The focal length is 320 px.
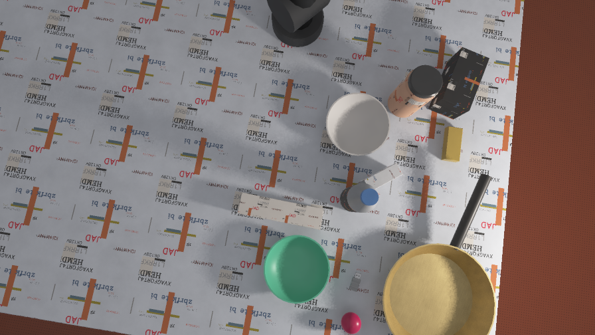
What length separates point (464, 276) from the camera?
0.726m

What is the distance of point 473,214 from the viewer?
688 mm

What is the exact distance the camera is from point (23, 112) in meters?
0.759

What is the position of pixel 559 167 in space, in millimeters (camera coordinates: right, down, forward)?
(1303, 2, 1607)

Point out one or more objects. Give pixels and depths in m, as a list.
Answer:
- box (281,211): 0.704 m
- ball (350,323): 0.674 m
- bottle (358,198): 0.590 m
- bowl (358,123): 0.765 m

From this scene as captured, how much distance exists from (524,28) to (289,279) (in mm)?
1838

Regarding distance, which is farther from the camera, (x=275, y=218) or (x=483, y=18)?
(x=483, y=18)

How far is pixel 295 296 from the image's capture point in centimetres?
69.5

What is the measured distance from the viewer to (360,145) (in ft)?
2.478

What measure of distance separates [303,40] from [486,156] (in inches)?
20.12

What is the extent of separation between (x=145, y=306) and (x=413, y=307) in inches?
23.31

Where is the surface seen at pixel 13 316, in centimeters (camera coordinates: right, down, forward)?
(-130.0, 68.3, 148.0)

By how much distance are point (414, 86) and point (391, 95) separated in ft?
0.385

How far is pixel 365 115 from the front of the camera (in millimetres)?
766

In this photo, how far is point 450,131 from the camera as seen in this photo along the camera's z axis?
29.49 inches

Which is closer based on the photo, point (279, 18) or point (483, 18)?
point (279, 18)

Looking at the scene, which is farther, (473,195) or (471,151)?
(471,151)

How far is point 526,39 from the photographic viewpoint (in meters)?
1.687
